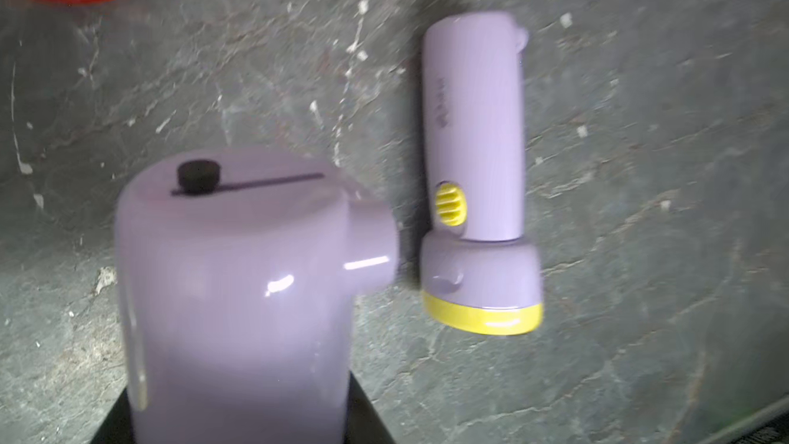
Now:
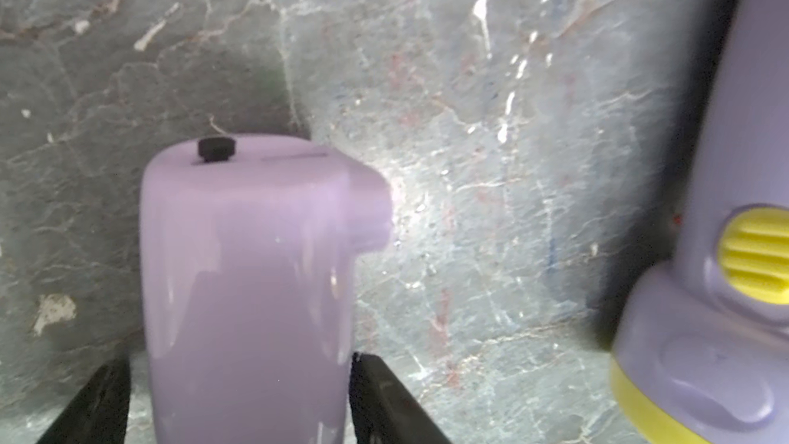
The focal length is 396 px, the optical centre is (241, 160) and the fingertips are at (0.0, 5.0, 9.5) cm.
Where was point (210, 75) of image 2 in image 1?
[191, 142]
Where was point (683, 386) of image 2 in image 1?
[437, 278]
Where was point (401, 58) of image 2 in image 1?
[281, 130]
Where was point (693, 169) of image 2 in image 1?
[427, 174]
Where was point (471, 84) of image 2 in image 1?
[316, 140]
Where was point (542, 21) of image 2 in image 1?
[343, 110]
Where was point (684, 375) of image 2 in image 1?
[437, 275]
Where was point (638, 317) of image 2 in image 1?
[422, 256]
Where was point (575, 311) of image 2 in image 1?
[402, 264]
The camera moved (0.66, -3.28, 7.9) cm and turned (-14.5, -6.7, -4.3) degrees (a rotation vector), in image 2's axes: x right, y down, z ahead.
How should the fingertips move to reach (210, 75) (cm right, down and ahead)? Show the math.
Match in image 1: (191, 142)
Lens distortion: small, but non-square pixels can throw off triangulation
Depth by eye ≈ 7.7 cm
Right of the camera ≈ -0.6 cm
Down from the camera ≈ -1.5 cm
From the fingertips = (right, down, depth) - fingertips = (-0.6, -1.5, 7.7) - (0.0, 5.0, 9.5) = (-0.6, -6.5, -1.8) cm
Would the fingertips close on that exact spot? no
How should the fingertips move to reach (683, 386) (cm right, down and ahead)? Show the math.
Match in image 1: (437, 278)
Lens distortion: small
Without the rotation = (437, 278) rotated by (14.5, 6.7, 4.3) degrees = (481, 195)
Shift in x = 481 - 683 = -202 px
Pixels from centre = 481 - 241 = 240 px
Depth = (focal length · move right - pixels from centre · move ahead) / shift = (396 · 0.66 - 240 · 7.9) / (-202) = (261.36 - 1896) / (-202) = -1634.64 / (-202) = 8.1 cm
Right of the camera ≈ 9.1 cm
Down from the camera ≈ 4.4 cm
From the fingertips = (right, down, depth) - fingertips = (9.1, 4.4, 8.1) - (0.0, 5.0, 9.5) = (9.1, -0.6, -1.4) cm
Would the fingertips close on that exact spot? no
